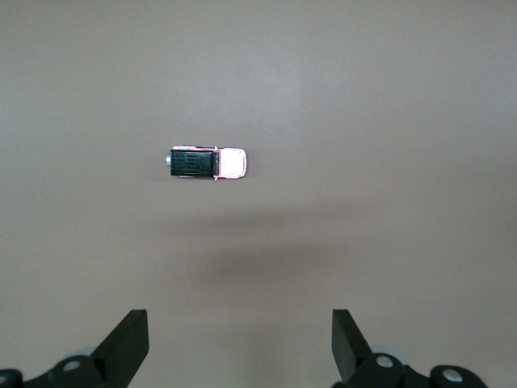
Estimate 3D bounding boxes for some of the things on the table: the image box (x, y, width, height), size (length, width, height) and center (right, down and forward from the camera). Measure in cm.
- pink toy car: [166, 146, 80, 34]; [12.9, 5.2, 3.6]; [-8.7, -5.4, 53.5] cm

